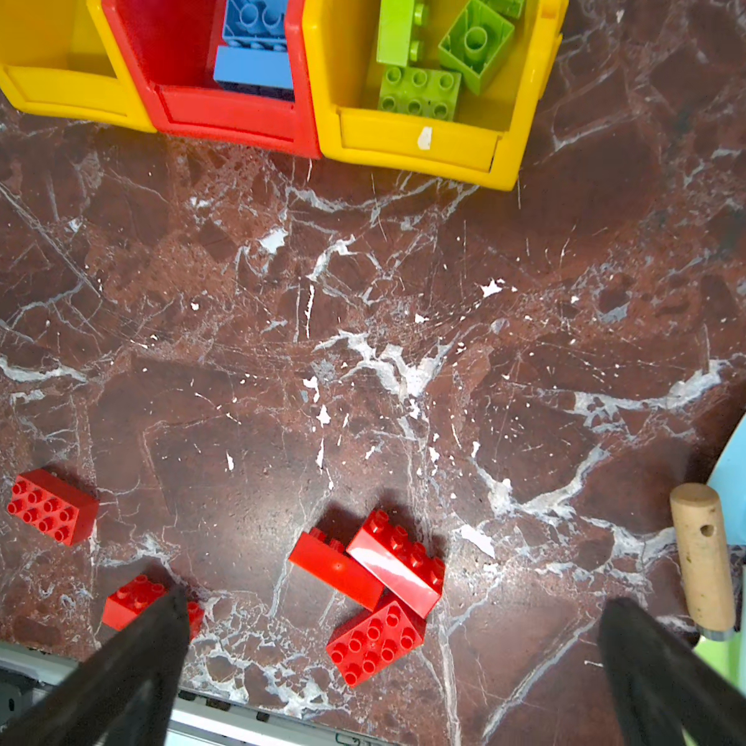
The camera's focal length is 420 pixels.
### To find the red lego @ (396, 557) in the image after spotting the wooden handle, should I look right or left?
Left

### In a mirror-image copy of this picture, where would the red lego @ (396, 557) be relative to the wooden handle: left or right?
Right

